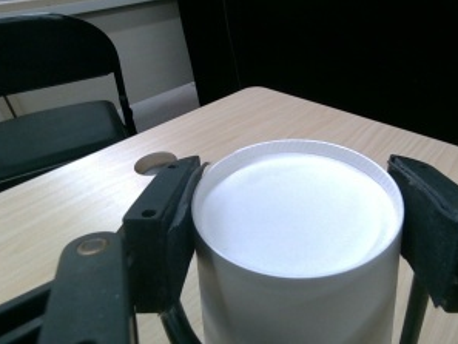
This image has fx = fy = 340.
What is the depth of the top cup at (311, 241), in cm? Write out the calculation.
Real size: about 4.8 cm
Edges: (198, 241), (400, 241)
Size in pixels = 400 - 198 = 202 px
Distance = focal length * real size / size in pixels = 340 * 4.8 / 202 = 8.1 cm
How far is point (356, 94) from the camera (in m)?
1.119
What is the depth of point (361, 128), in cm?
43.4
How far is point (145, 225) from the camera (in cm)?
7.0
